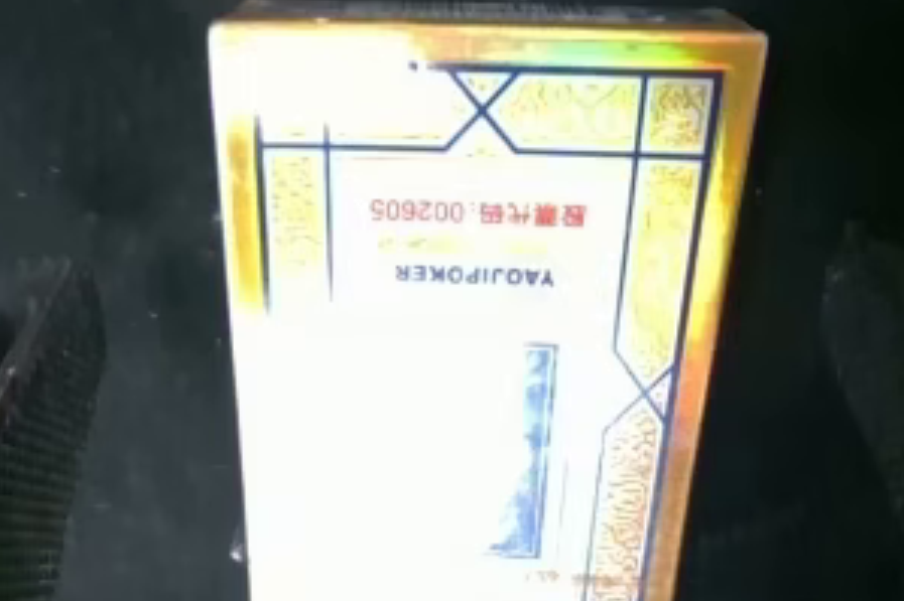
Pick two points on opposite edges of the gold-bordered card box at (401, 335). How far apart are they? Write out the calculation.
True size ≈ 5.9 cm
Opposite edges: (231, 329), (711, 348)
Apparent size = √((711 - 231)² + (348 - 329)²) = 480 px
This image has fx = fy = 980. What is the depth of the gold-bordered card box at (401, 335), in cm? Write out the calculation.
Depth = focal length × true size / apparent size = 980 × 5.9 / 480 = 12.0 cm
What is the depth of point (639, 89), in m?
0.11
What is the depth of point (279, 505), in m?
0.13
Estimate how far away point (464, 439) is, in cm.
12.8
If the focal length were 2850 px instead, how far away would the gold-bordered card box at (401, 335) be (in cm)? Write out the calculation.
Depth = focal length × true size / apparent size = 2850 × 5.9 / 480 = 35.0 cm
